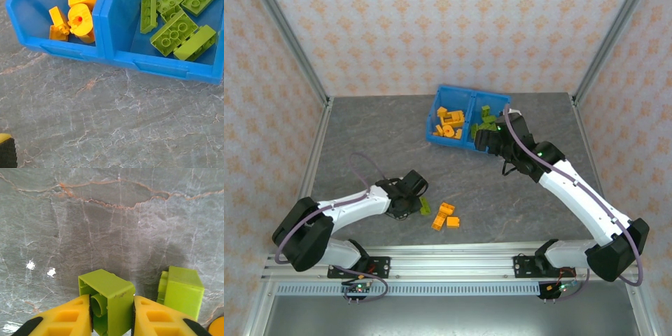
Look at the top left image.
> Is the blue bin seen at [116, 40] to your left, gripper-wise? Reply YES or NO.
YES.
